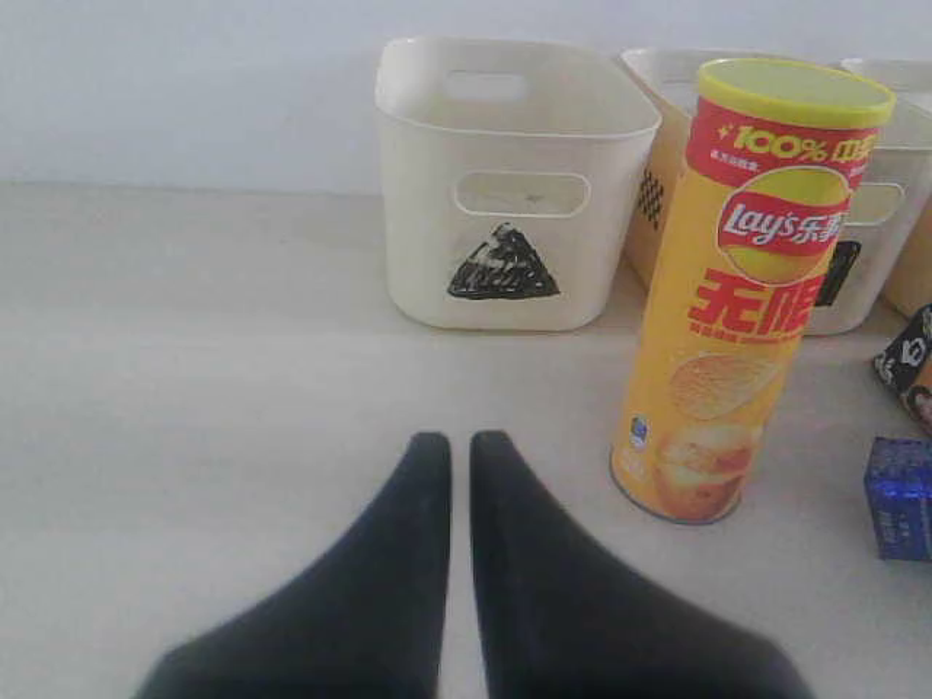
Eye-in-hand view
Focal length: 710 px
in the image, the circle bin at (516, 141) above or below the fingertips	above
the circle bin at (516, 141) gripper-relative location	2.7 centimeters right, 2.5 centimeters up and 29.3 centimeters forward
